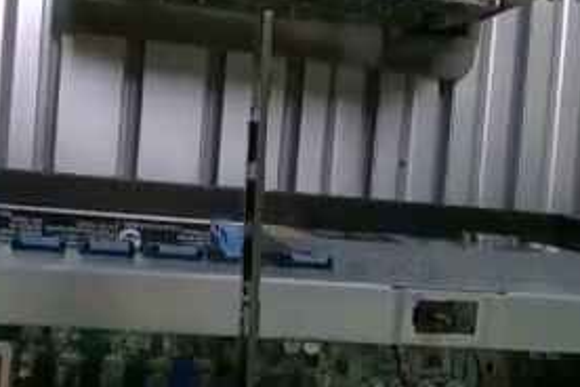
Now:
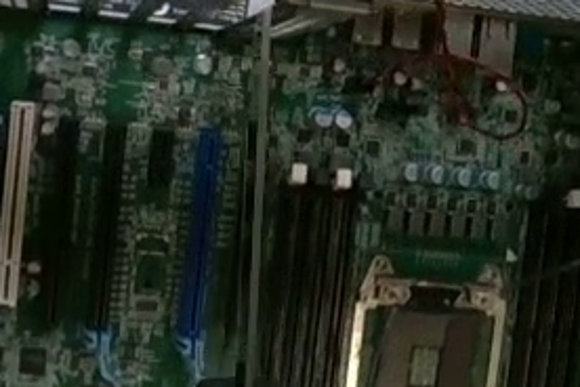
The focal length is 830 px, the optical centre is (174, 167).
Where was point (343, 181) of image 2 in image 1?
out of view
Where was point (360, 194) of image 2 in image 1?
out of view
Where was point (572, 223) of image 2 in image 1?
out of view
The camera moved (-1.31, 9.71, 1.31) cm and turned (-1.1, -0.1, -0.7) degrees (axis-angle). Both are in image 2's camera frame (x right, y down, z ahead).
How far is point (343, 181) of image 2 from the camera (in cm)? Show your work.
Same point in image 1: out of view, so can't triangulate
Depth: about 36.1 cm
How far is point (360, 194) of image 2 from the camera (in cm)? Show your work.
Same point in image 1: out of view, so can't triangulate
Depth: about 37.7 cm
